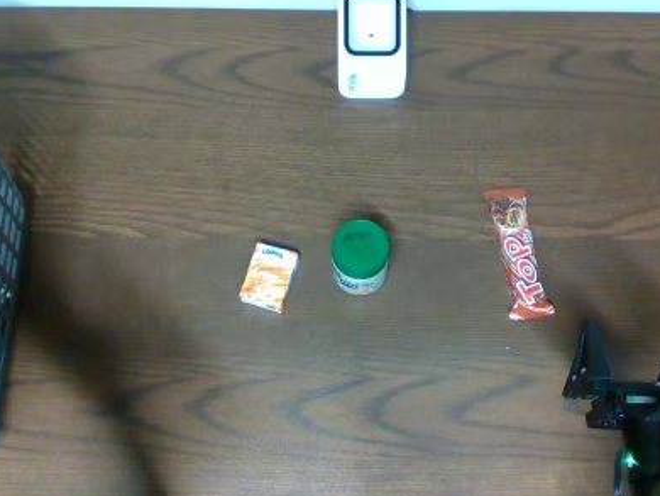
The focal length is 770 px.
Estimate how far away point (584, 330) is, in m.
0.752
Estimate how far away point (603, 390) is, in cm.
70.4
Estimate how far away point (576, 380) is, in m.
0.745
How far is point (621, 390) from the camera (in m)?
0.690
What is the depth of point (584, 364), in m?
0.749
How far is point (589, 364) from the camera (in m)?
0.705
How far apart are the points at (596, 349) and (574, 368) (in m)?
0.040
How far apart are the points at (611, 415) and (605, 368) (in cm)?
4.5
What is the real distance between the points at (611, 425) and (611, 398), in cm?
5.5
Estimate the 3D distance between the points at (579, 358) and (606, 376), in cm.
5.7
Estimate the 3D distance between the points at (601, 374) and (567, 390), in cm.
5.4
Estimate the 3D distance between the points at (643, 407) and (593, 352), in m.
0.064
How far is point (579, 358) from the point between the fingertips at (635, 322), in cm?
6.9
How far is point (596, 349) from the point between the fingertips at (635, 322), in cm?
7.3
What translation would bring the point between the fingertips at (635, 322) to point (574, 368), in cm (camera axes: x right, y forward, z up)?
-6.4, -1.3, -4.4
